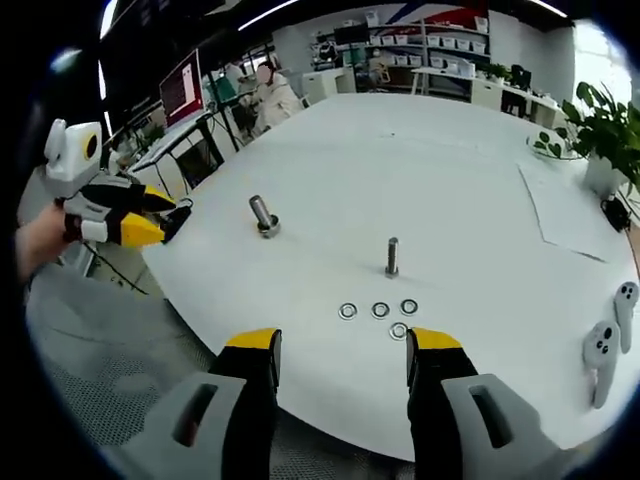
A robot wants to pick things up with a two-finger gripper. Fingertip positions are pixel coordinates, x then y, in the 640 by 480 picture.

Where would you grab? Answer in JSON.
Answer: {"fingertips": [[246, 224], [279, 205]]}

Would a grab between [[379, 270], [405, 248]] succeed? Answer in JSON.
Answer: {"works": true}

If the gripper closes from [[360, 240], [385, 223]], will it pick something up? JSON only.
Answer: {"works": false, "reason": "misses"}

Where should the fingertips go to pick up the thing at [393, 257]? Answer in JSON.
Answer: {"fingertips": [[378, 274], [405, 244]]}

